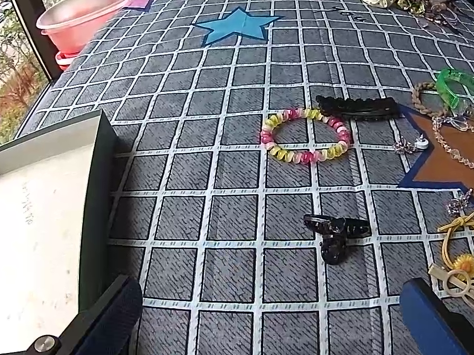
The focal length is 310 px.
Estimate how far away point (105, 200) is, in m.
0.214
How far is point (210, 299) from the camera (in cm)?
17.9
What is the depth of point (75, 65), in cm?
36.2
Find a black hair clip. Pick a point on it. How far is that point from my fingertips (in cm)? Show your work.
Where the fingertips would meet: at (268, 270), depth: about 13.1 cm
Black hair clip: at (333, 230), depth: about 18.7 cm
Ahead = object depth - fingertip depth = 18.7 - 13.1 = 5.6 cm
Right of the fingertips: about 4.0 cm
Down from the fingertips: about -1.0 cm
Total distance = sqrt(ahead^2 + right^2 + down^2) = sqrt(5.6^2 + 4.0^2 + (-1.0)^2) = 7.0 cm
